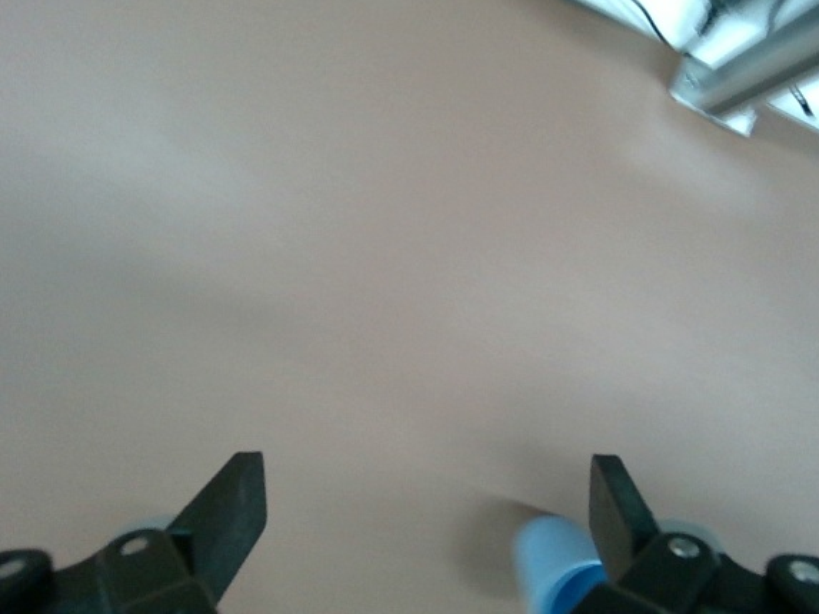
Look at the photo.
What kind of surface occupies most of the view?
A plain, smooth beige surface
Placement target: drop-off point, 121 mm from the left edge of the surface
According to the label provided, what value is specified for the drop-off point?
121 mm
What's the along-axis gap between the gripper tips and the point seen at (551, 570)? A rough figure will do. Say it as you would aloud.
Eight inches
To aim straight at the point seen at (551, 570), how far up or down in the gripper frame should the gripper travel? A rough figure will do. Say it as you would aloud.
Down seven inches
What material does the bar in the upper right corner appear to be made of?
The bar appears to be made of metal.
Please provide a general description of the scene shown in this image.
The image shows a largely empty, pale surface viewed from a camera mounted near a gripper, whose two black fingers appear at the bottom corners. A light blue, cup-like object lies partly hidden beside the right finger. A metallic bar and some dark cables are visible in the upper right corner.
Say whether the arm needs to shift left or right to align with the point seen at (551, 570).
Right
